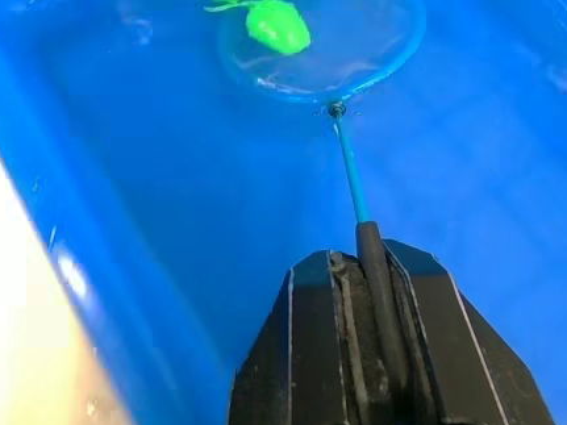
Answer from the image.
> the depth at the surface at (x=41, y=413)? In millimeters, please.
155
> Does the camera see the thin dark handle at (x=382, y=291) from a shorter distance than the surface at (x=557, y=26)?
Yes
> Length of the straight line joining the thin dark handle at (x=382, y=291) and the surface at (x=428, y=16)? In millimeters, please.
150
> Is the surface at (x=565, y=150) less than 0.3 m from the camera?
Yes
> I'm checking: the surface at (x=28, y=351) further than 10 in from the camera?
No
